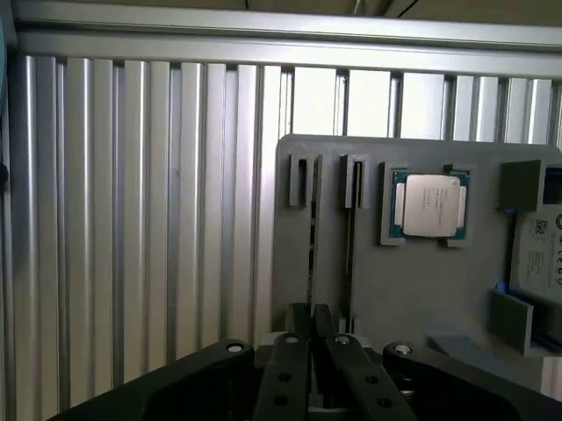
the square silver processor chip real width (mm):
38
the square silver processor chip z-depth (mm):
233
